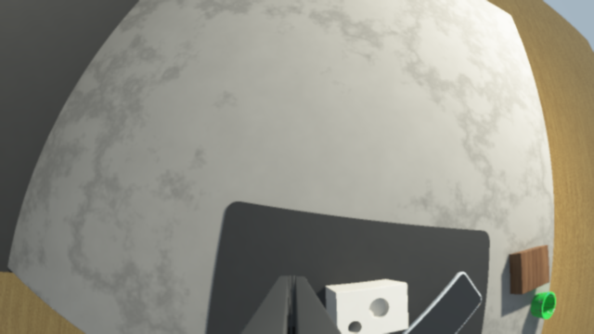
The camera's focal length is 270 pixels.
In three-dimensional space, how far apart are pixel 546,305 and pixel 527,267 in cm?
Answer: 12.7
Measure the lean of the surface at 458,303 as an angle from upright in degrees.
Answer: 90
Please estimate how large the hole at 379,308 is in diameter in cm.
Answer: 2.3
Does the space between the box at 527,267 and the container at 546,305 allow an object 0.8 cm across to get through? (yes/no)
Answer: yes
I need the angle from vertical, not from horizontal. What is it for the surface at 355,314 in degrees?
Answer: 90
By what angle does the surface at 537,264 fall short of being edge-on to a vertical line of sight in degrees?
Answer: 90
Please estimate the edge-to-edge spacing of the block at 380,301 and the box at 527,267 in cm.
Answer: 23.7
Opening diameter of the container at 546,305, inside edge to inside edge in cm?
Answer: 4.4
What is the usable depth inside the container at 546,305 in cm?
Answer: 2.8
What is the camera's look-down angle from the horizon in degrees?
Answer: 71
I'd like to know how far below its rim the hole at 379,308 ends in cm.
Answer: 1.0
